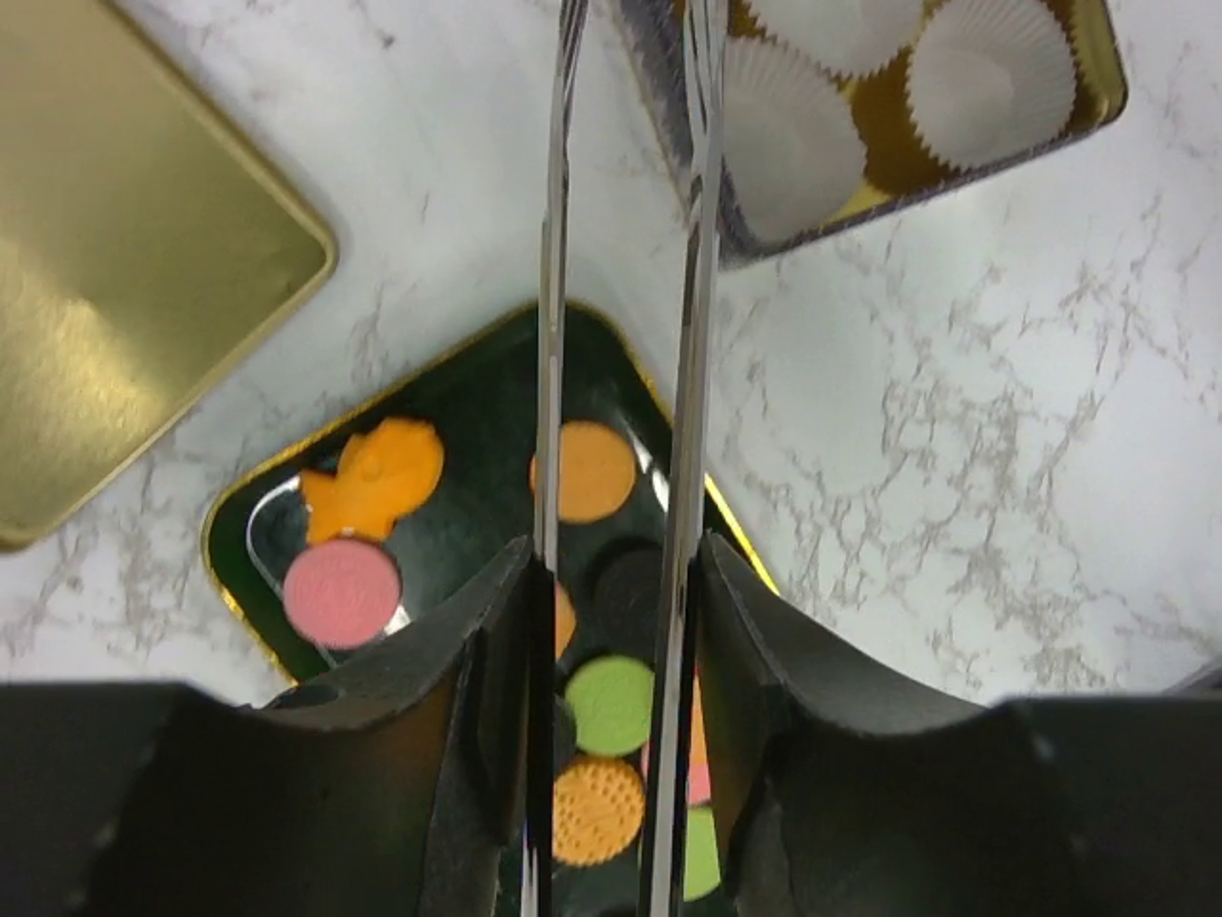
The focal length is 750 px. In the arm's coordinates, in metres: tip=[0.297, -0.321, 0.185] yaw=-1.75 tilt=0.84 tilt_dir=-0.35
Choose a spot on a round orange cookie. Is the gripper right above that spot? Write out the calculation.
Round orange cookie: pixel (596, 793)
Going straight down, the gripper lands at: (544, 485)
Error right in the picture: about 0.020 m
Error up in the picture: about -0.134 m
Picture right, in the arm's axes = (cos(yaw), sin(yaw)) = (cos(-1.75), sin(-1.75)) = (-0.178, -0.984)
Picture up, in the arm's axes = (-sin(yaw), cos(yaw)) = (0.984, -0.178)
Move = error right * picture right + error up * picture up = 0.020 * (-0.178, -0.984) + (-0.134) * (0.984, -0.178) = (-0.135, 0.004) m
New position = tip + move = (0.297, -0.321) + (-0.135, 0.004) = (0.162, -0.317) m
Length of the move = sqrt((-0.135)^2 + 0.004^2) = 0.135 m
Lined up (within 0.02 m)? 0.135 >= 0.02, so no
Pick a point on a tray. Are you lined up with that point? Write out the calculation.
Tray: pixel (159, 247)
Going straight down, the gripper lands at: (544, 485)
Error right in the picture: about -0.145 m
Error up in the picture: about 0.094 m
Picture right, in the arm's axes = (cos(yaw), sin(yaw)) = (cos(-1.75), sin(-1.75)) = (-0.178, -0.984)
Picture up, in the arm's axes = (-sin(yaw), cos(yaw)) = (0.984, -0.178)
Move = error right * picture right + error up * picture up = -0.145 * (-0.178, -0.984) + 0.094 * (0.984, -0.178) = (0.118, 0.126) m
New position = tip + move = (0.297, -0.321) + (0.118, 0.126) = (0.415, -0.195) m
Length of the move = sqrt(0.118^2 + 0.126^2) = 0.173 m
Lined up (within 0.02 m)? 0.173 >= 0.02, so no
